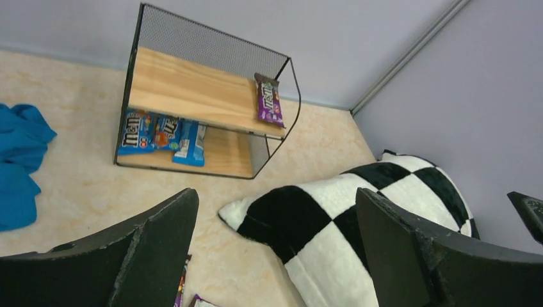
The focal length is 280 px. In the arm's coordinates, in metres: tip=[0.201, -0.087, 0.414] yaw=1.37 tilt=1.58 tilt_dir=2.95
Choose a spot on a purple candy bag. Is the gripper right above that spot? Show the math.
Purple candy bag: at (268, 110)
Where the gripper would land: below the picture
Offset right in the picture ~ 0.093 m
Offset up in the picture ~ 0.342 m
Picture right, in the arm's axes = (cos(yaw), sin(yaw)) = (cos(1.37), sin(1.37)) = (0.199, 0.980)
Picture up, in the arm's axes = (-sin(yaw), cos(yaw)) = (-0.980, 0.199)
Move = offset right * picture right + offset up * picture up = 0.093 * (0.199, 0.980) + 0.342 * (-0.980, 0.199) = (-0.317, 0.159) m
New position = tip + move = (0.201, -0.087) + (-0.317, 0.159) = (-0.116, 0.072) m
Length of the move = sqrt((-0.317)**2 + 0.159**2) = 0.355 m
Lined up (within 0.02 m)? 0.355 >= 0.02, so no
